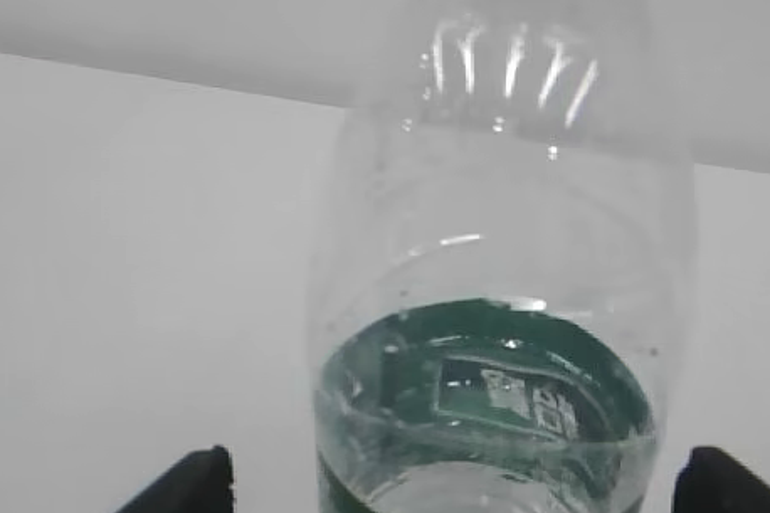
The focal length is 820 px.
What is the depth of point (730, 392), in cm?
27.5
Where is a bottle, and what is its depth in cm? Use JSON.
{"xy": [506, 243], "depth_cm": 34.4}
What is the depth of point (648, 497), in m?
0.238
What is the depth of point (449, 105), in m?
0.441
